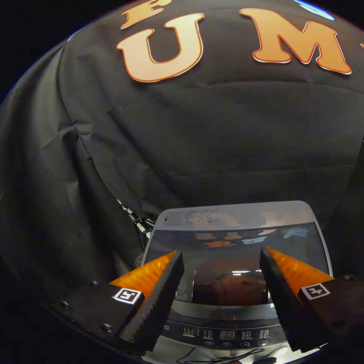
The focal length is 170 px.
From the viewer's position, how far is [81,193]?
1.954 feet

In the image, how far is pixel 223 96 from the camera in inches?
17.12

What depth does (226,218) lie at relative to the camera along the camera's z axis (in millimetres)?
310

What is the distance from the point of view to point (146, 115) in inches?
21.78

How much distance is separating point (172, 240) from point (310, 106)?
1.937 feet

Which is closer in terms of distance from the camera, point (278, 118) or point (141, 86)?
point (278, 118)

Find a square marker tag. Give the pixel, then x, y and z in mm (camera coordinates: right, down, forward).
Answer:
[128, 295], at (-36, 71, 68)

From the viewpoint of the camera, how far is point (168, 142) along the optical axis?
60.5cm

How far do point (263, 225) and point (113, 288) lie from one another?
0.275m

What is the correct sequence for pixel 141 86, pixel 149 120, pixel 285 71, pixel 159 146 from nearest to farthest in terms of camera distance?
pixel 285 71 → pixel 141 86 → pixel 149 120 → pixel 159 146

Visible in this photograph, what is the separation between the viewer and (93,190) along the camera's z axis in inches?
25.61

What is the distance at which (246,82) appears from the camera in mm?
380

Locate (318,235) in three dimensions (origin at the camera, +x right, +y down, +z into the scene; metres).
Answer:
(0.245, 0.113, 0.213)

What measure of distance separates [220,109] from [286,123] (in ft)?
0.718

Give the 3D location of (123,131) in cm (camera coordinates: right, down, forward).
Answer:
(-24.6, -22.9, 62.4)

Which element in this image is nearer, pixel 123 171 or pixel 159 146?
pixel 159 146

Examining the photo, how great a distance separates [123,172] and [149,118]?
29.5cm

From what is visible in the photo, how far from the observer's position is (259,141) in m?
0.497
